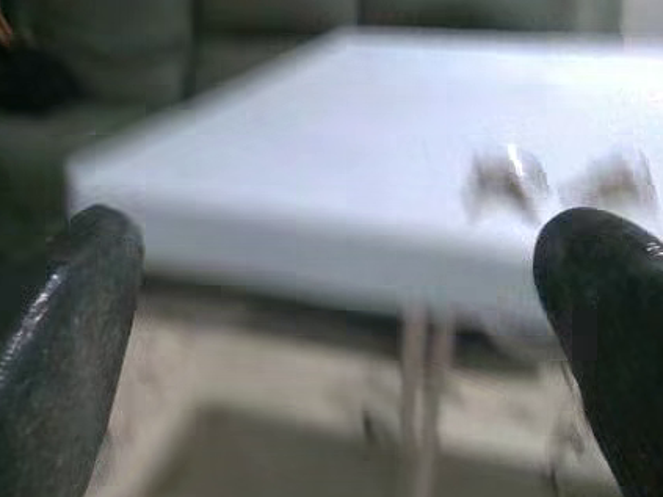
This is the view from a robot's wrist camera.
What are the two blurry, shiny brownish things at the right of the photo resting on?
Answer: They are resting on the white tabletop.
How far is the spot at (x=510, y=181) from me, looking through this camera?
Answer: 35.7 cm
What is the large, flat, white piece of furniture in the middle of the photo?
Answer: A table
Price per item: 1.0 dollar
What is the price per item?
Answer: The price per item is 1.0 dollar.
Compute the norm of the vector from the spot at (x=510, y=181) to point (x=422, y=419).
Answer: 50.3 cm
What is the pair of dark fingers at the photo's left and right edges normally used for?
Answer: They are normally used for gripping and picking up objects.
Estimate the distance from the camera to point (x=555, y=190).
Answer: 35.5 cm
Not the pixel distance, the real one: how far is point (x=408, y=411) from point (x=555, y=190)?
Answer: 50.3 cm
